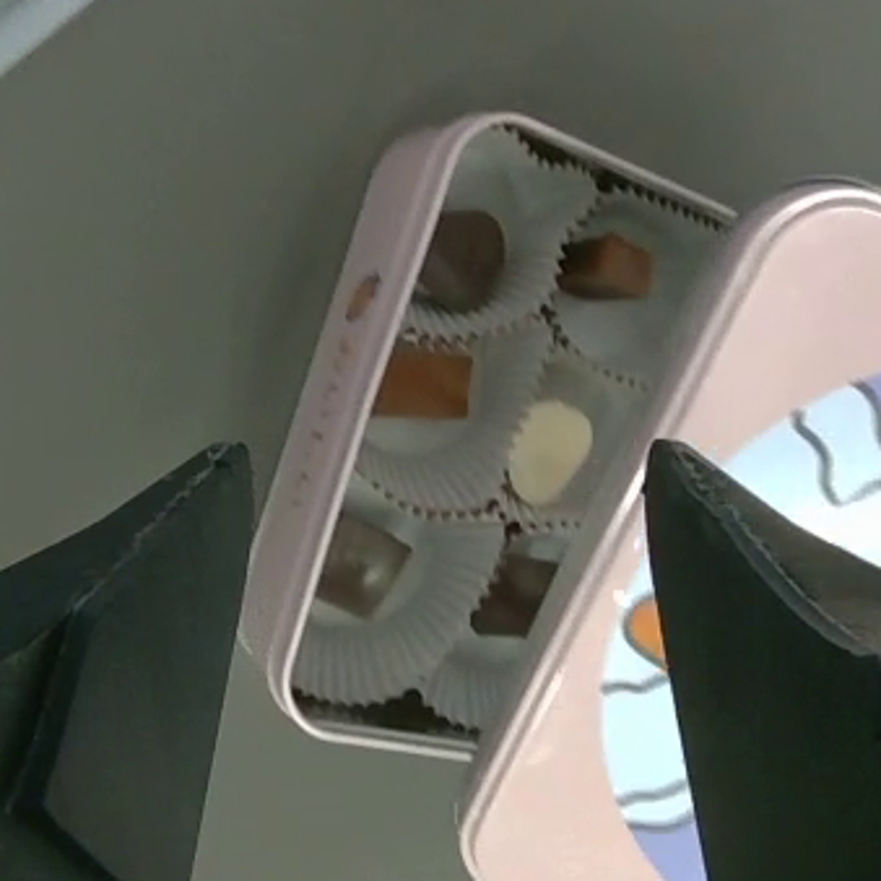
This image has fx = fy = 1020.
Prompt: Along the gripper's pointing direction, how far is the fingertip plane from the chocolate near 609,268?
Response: ~144 mm.

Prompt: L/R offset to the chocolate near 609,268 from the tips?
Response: 52 mm right.

